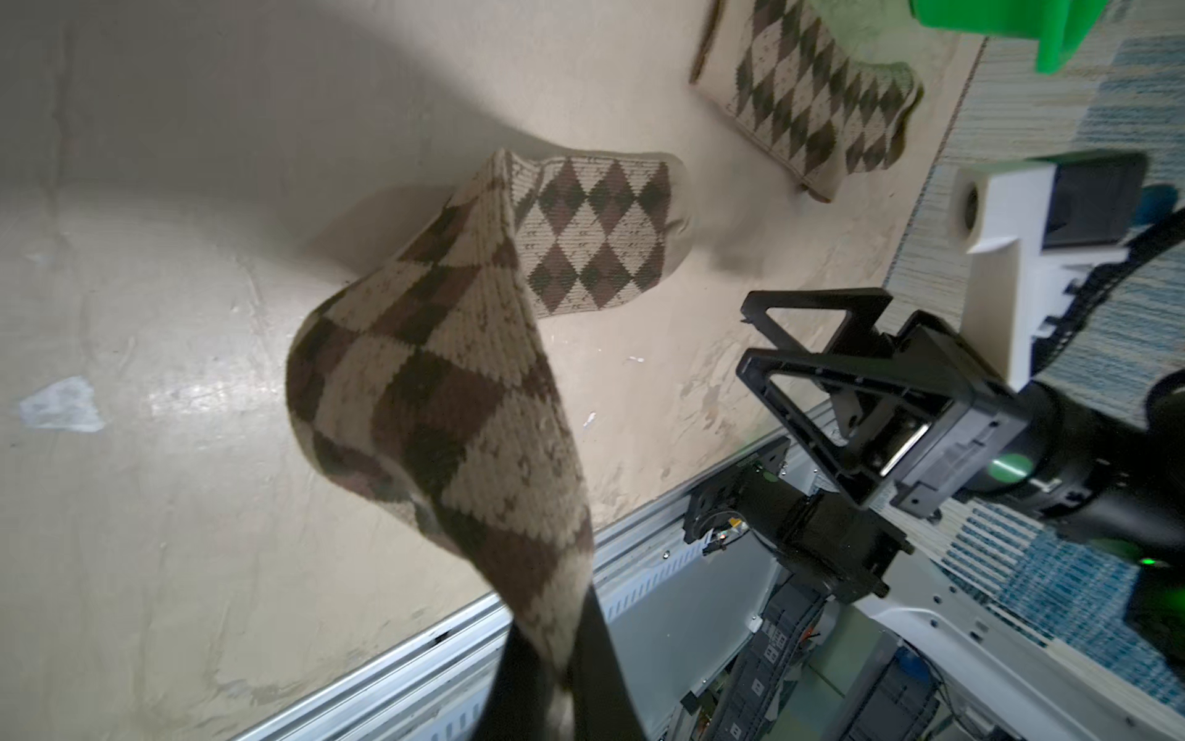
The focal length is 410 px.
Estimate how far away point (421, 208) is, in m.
0.16
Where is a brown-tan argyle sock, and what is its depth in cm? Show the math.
Position in the image: (821, 106)
Endpoints: (761, 148), (832, 37)
Size in pixels = √((832 - 761)² + (148 - 37)²) = 132 px
Real size ≈ 8.5 cm
Depth = focal length · real size / size in pixels = 410 · 8.5 / 132 = 26.4 cm
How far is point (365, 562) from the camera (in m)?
0.20
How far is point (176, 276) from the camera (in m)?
0.12
